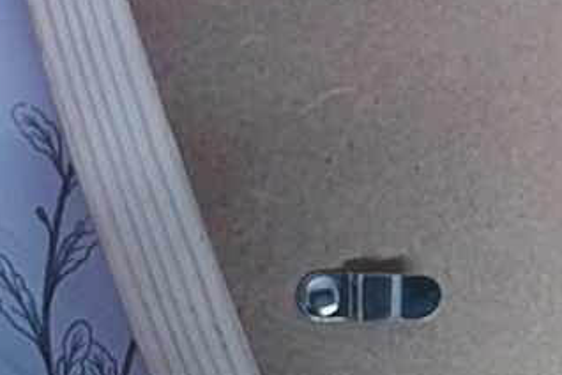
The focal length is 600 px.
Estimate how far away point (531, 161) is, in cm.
11.9
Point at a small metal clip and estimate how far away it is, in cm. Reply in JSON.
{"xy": [331, 296], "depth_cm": 10.5}
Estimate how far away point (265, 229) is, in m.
0.106
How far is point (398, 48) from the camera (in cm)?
11.3
